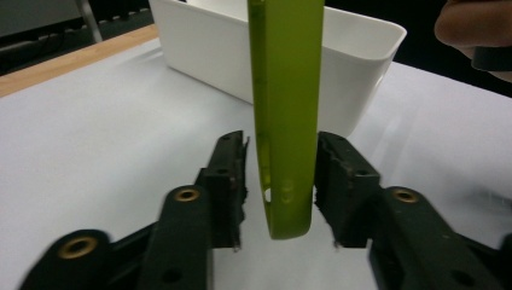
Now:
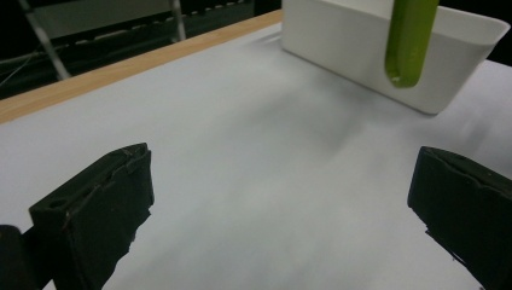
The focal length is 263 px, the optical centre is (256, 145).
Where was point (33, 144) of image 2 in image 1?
out of view
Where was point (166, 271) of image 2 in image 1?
out of view
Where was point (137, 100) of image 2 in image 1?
out of view
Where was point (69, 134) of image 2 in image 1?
out of view
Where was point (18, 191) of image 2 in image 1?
out of view
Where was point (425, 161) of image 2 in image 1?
on the gripper
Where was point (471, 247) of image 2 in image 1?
on the gripper
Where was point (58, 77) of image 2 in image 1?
out of view
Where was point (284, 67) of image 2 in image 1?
[167, 91]
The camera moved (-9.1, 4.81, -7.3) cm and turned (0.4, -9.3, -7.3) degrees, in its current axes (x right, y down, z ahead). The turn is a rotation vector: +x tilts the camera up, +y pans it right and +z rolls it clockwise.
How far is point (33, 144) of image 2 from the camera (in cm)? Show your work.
Same point in image 1: out of view, so can't triangulate
Estimated depth ≈ 27.9 cm
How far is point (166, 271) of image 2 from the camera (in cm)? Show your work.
Same point in image 1: out of view, so can't triangulate
Estimated depth ≈ 19.0 cm
